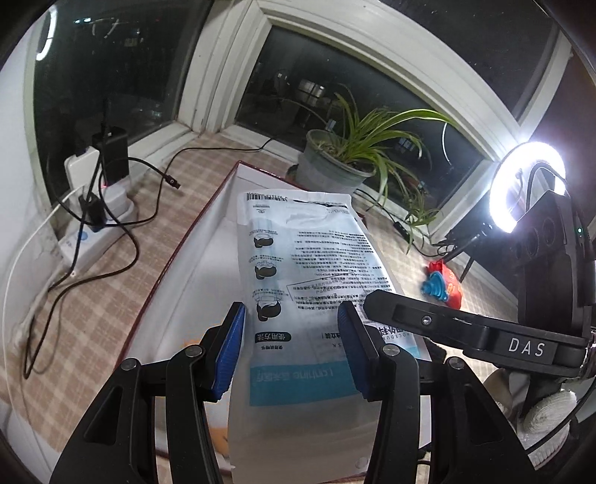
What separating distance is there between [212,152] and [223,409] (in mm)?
461

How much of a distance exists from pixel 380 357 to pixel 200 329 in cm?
20.7

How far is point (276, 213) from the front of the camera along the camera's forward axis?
180 millimetres

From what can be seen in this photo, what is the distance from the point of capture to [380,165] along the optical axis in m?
0.328

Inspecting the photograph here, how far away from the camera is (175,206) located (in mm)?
314

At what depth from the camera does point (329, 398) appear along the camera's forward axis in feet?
0.333

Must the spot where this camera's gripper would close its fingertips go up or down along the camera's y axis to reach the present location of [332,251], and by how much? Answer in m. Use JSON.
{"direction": "up", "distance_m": 0.032}

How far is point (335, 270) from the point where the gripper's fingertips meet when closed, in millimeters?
41

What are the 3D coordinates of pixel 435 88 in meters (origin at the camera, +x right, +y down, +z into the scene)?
(0.294, -0.333, 0.321)

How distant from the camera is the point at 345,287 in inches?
5.66

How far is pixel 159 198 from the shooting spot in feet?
1.018

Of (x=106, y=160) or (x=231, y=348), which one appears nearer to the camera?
(x=231, y=348)

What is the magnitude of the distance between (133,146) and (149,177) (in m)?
0.082

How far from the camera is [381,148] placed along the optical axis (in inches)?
19.40

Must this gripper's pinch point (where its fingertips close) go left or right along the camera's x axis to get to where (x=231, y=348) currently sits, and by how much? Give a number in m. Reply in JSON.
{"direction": "left", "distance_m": 0.027}

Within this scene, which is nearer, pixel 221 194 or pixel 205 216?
pixel 205 216

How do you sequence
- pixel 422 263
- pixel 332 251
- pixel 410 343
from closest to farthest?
1. pixel 410 343
2. pixel 332 251
3. pixel 422 263

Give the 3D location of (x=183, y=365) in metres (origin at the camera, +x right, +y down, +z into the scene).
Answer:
(-0.039, 0.041, 0.066)

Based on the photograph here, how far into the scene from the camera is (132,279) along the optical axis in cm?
21.9

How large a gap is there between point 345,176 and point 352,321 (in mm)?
335

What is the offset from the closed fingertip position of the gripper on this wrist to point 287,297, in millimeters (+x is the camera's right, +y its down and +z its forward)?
(-3, -7, -3)

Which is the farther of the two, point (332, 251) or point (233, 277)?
point (233, 277)

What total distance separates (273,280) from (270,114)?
0.505m

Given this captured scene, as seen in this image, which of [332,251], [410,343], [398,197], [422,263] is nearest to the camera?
[410,343]

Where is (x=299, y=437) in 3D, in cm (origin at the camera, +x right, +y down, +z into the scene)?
(0.3, 9.4, 8.5)

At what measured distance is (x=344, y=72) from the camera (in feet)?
1.284

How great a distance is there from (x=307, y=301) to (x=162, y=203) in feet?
0.958
